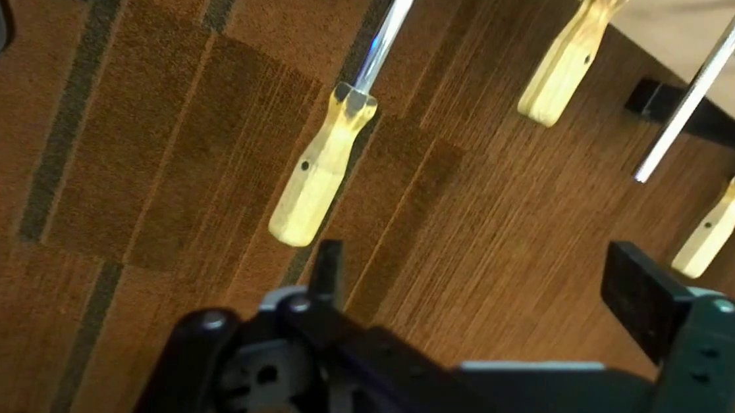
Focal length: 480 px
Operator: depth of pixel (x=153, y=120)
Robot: Pixel (x=153, y=120) sits about 43.1 in away.
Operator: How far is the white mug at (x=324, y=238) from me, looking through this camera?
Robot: No white mug in view, so I can't say.
